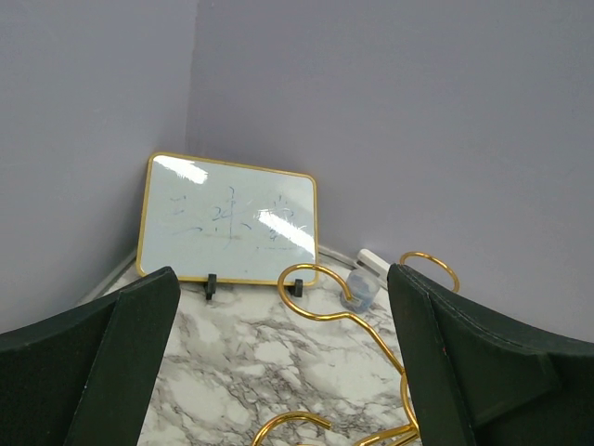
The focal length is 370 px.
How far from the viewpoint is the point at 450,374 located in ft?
0.30

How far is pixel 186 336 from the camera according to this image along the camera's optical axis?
51.6cm

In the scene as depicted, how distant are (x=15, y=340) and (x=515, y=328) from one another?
0.11m

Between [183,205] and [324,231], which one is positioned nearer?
[183,205]

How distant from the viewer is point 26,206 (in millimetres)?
385

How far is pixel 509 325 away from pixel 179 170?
1.938 feet

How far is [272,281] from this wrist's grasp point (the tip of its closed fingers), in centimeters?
46.8

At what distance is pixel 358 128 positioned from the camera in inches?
24.72

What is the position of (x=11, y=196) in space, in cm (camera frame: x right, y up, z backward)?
(-29.1, 3.2, -36.2)

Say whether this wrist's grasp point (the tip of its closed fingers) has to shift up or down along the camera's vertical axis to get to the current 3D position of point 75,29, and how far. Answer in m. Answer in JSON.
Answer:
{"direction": "up", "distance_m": 0.219}

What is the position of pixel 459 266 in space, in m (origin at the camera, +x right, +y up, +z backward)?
(0.318, -0.076, -0.723)

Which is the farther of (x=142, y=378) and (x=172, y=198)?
(x=172, y=198)

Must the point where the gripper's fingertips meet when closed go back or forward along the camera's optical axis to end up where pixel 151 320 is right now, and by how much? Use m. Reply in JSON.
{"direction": "back", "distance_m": 0.028}

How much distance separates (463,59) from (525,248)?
0.36 metres

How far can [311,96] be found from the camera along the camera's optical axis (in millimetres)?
617

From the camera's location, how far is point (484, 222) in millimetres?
661

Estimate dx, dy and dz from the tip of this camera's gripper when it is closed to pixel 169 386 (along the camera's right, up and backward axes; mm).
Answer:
(-158, -182, -307)

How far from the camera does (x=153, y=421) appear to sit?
1.380 feet

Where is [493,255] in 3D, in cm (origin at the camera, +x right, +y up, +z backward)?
(37.0, -5.4, -69.3)

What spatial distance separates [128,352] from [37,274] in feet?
1.41

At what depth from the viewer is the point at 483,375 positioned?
0.245 feet

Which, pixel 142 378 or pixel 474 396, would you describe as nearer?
pixel 474 396

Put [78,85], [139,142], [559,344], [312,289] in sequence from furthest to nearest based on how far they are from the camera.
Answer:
1. [312,289]
2. [139,142]
3. [78,85]
4. [559,344]

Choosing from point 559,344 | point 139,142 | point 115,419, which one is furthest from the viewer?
point 139,142

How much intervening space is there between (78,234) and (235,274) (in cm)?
22.9

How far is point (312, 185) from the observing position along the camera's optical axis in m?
0.69

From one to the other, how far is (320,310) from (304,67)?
1.338ft
